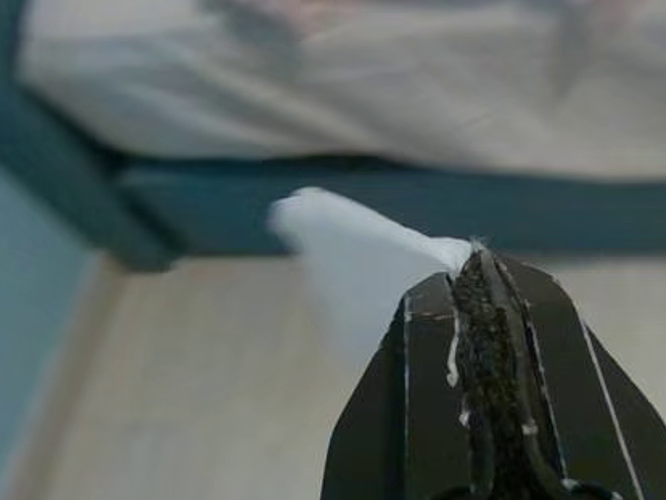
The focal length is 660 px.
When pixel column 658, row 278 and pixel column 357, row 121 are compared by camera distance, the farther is pixel column 658, row 278.
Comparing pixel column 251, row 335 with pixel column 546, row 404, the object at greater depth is pixel column 251, row 335.
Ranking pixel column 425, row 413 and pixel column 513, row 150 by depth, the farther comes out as pixel column 513, row 150.
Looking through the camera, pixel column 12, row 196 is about 83.9 centimetres away.
